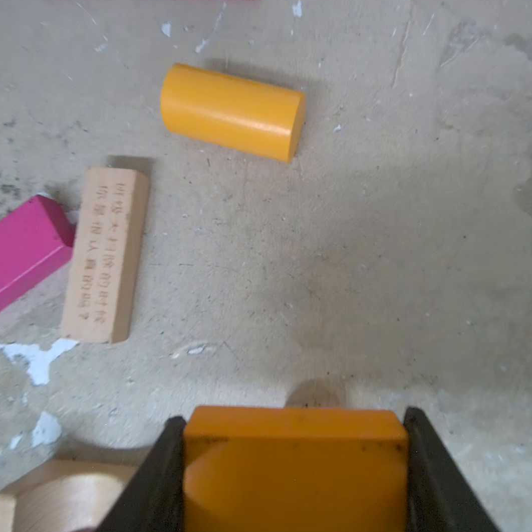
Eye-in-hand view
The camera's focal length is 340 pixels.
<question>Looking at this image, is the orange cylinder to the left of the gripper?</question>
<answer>yes</answer>
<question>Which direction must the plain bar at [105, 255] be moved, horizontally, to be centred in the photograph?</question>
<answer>right</answer>
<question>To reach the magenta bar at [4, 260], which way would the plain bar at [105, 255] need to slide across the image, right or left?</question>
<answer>left</answer>
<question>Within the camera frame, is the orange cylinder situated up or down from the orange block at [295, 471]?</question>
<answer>up</answer>
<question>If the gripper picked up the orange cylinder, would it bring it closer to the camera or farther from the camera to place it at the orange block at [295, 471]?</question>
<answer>closer</answer>
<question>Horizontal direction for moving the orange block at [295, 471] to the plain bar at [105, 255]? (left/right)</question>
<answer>left</answer>
